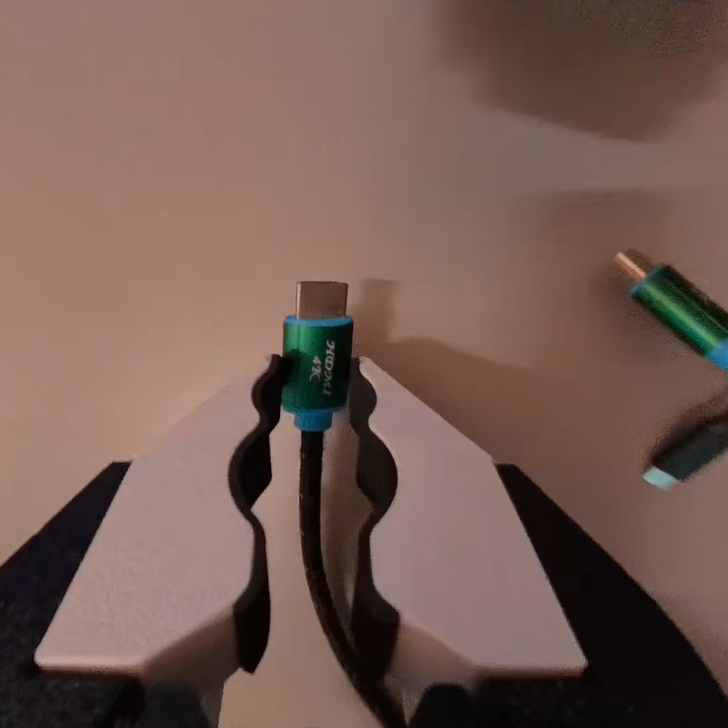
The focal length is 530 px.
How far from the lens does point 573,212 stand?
0.184 metres

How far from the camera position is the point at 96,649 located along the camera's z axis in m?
0.058

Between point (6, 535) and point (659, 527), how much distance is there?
24.0cm

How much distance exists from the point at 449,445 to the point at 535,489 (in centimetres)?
1.7

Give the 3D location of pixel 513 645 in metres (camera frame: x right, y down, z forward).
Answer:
(0.018, 0.036, 0.065)

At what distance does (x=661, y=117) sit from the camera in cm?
18.4

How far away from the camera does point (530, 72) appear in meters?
0.186

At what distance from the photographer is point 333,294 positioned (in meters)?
0.145

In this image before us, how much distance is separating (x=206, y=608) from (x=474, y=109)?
0.176 metres

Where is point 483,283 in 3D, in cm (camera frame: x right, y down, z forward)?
(3.9, -2.6, 18.5)

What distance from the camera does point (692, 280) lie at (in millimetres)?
182

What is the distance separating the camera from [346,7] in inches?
7.44

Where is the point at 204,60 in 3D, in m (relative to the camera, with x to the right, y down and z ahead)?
(-0.057, -0.105, 0.191)

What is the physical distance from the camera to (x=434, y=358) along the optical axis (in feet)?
0.608

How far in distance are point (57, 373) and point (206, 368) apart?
0.196ft

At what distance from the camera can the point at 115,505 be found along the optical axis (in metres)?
0.081

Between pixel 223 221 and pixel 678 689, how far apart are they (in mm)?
178
